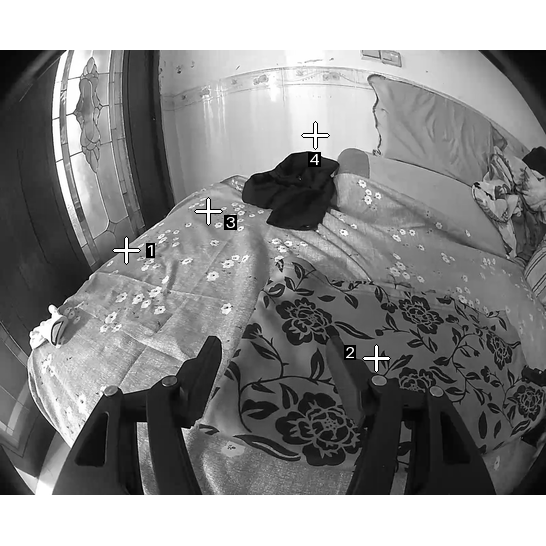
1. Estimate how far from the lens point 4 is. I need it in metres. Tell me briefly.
Close to 0.694m.
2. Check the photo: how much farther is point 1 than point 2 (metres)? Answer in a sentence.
Point 1 is 0.249m farther back.
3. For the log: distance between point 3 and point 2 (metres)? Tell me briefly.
Roughly 0.572m in a straight line.
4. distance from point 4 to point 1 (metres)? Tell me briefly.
approx 0.807m
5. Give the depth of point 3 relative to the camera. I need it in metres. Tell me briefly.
Somewhere near 0.581m.
